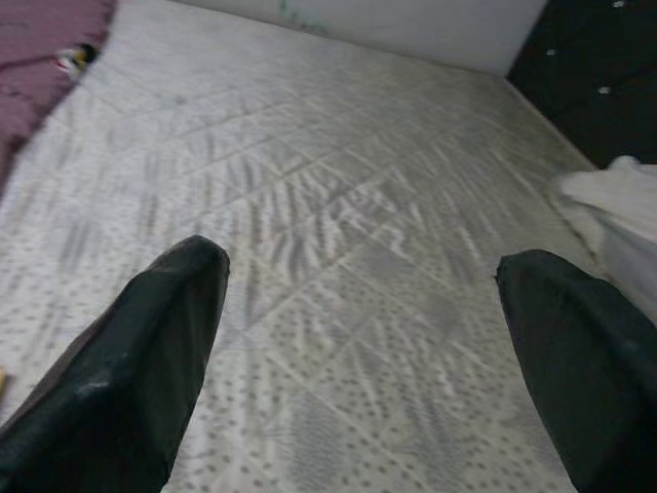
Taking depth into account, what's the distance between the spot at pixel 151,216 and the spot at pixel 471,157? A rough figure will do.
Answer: 74 cm
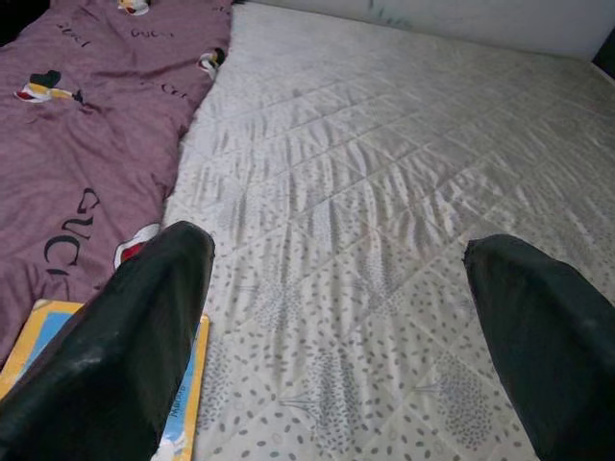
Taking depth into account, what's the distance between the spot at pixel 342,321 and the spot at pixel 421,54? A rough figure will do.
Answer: 99 cm
